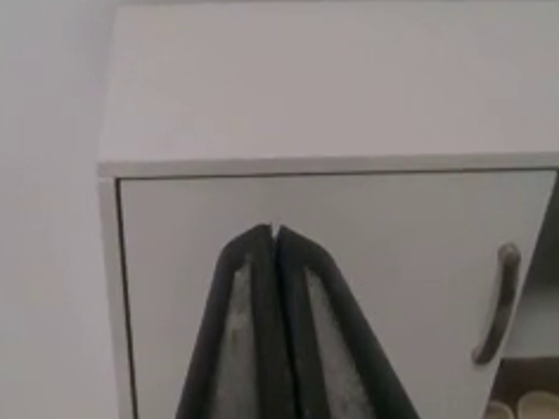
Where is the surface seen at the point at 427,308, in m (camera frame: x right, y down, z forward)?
(0.082, 0.057, 0.446)

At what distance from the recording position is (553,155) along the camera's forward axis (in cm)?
40.3

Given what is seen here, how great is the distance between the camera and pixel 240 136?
0.396 meters

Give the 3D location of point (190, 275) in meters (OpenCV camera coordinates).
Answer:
(-0.047, 0.035, 0.403)

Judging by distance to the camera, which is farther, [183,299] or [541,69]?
[541,69]

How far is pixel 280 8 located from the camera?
581 millimetres

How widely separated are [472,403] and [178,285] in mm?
214

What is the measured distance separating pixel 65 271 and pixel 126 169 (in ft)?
1.189

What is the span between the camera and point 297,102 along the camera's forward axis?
435 mm

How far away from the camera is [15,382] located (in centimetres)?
76.4

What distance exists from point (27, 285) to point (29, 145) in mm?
143

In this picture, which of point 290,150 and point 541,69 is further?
point 541,69

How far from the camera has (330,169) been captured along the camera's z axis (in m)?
0.387

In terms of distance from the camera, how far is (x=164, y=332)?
16.46 inches

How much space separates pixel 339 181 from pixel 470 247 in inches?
3.44

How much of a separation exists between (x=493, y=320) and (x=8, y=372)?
0.506 metres

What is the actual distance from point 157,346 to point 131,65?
0.558 feet

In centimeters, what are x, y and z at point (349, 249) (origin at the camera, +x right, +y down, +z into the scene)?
(3.5, 2.2, 41.4)

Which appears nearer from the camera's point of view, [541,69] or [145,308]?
[145,308]

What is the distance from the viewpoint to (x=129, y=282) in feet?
1.304

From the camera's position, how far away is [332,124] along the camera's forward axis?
0.413 meters
